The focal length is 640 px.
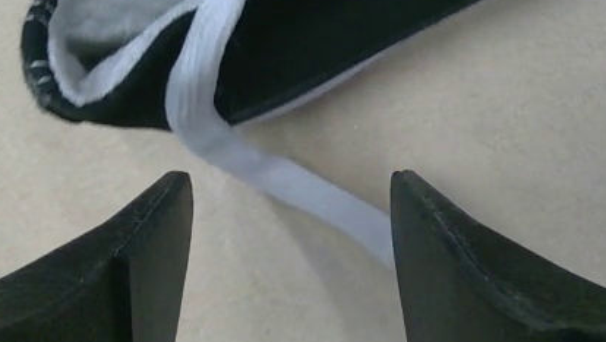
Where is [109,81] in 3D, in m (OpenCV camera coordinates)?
(-0.033, -0.015, 0.107)

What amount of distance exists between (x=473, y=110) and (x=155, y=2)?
0.08 m

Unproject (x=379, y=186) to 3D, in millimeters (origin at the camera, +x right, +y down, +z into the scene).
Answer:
(20, 4, 166)

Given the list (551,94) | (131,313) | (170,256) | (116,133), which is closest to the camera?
(131,313)

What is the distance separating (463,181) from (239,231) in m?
0.06

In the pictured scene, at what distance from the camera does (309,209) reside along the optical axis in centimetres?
17.3

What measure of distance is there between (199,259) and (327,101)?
63 millimetres

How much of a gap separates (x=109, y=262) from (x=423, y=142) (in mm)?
91

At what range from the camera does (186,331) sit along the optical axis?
199 mm

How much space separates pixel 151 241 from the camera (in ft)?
0.35

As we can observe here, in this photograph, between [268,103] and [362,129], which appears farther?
[362,129]

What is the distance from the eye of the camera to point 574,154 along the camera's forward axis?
5.93 inches

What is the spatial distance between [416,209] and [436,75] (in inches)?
1.82

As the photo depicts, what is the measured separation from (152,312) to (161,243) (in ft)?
0.04

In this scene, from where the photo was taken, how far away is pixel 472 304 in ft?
0.27

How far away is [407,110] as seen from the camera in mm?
157

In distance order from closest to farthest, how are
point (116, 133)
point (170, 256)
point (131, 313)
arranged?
point (131, 313), point (170, 256), point (116, 133)

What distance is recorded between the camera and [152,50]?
0.352 feet

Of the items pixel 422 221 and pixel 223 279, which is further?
pixel 223 279

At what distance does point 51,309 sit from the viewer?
0.233 ft

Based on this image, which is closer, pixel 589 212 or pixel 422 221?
pixel 422 221

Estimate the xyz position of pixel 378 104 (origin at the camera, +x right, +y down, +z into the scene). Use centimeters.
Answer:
(1.9, -1.7, 15.8)

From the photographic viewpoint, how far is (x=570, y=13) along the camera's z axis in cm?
14.0
